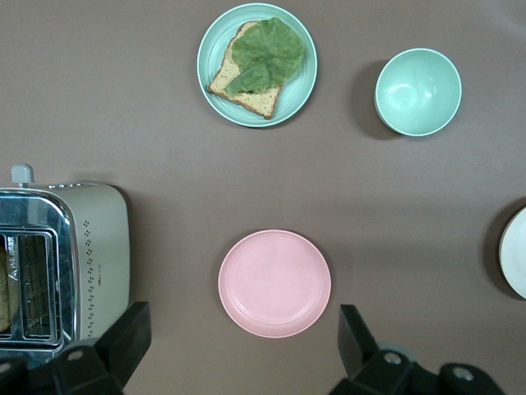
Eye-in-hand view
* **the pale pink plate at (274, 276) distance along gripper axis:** 40.8cm
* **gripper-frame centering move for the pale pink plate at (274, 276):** right 2.7cm, down 11.0cm
